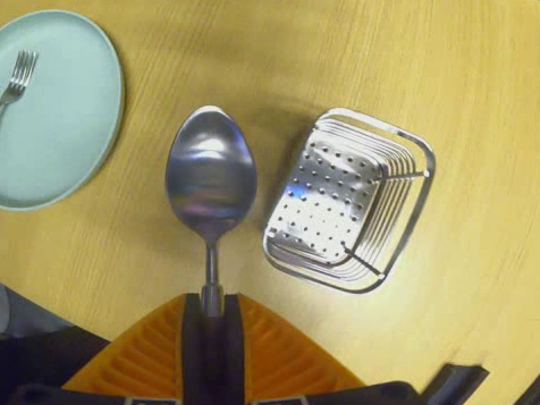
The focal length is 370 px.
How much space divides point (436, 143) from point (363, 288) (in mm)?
147

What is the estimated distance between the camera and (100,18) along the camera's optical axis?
0.287 m

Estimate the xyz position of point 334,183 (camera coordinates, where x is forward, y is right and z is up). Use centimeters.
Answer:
(28.2, 4.9, 1.6)

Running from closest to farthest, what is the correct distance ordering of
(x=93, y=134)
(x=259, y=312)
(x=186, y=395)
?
(x=186, y=395) < (x=259, y=312) < (x=93, y=134)

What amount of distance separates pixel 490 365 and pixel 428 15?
0.398 metres

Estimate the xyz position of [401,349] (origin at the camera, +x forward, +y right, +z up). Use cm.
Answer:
(29.3, 11.9, -15.2)

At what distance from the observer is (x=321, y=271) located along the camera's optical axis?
28.9cm

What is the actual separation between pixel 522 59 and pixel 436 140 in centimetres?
15.4

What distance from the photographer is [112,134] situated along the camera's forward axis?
10.52 inches

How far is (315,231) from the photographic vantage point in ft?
0.933

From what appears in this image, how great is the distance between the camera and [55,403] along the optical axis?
63mm

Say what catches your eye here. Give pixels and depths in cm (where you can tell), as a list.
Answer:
- wire cutlery holder (349, 201)
- wooden counter (503, 107): 28.5 cm
- plate (60, 131): 28.4 cm

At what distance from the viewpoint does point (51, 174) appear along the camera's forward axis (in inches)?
11.14

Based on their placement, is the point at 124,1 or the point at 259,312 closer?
the point at 259,312

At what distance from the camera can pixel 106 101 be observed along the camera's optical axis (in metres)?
0.278

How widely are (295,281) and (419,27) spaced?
0.903 feet

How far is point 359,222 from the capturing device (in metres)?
0.286

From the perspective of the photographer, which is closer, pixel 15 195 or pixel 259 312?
pixel 259 312
